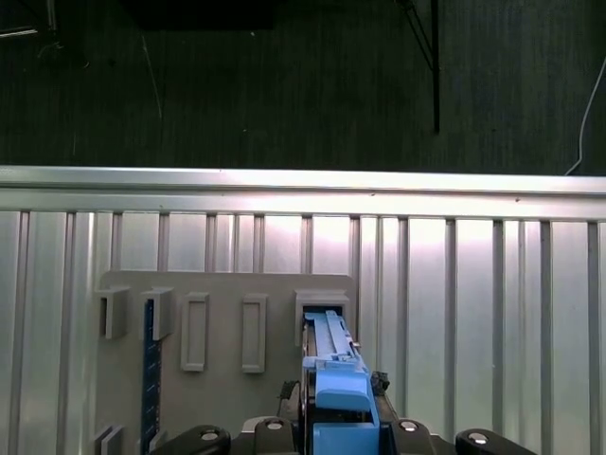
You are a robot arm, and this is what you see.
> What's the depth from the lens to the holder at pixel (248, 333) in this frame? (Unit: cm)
Approximately 29.0 cm.
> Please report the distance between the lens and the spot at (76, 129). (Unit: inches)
Approximately 44.0 in.
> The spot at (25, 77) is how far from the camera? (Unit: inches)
Approximately 44.3 in.
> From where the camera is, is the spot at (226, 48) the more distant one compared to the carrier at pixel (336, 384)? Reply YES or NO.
YES.
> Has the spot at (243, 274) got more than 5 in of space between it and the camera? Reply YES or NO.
YES.
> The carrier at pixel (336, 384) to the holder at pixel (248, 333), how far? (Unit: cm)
Approximately 17.5 cm.
